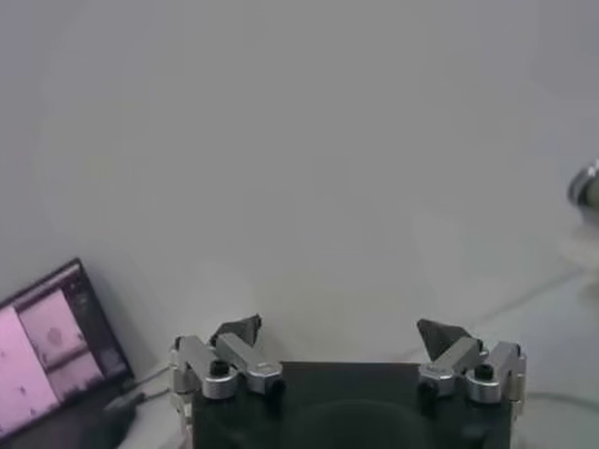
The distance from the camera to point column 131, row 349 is 31.7 inches.
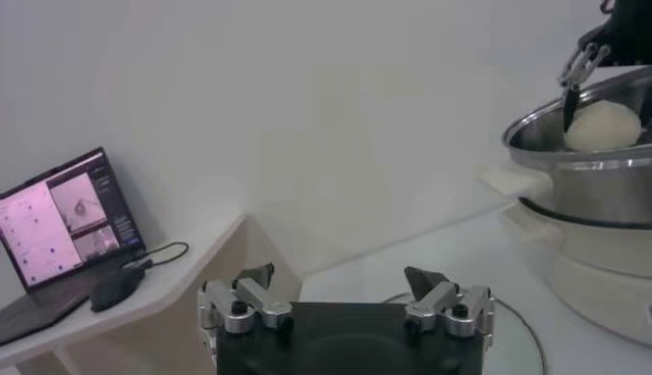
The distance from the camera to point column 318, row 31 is 25.2 inches.
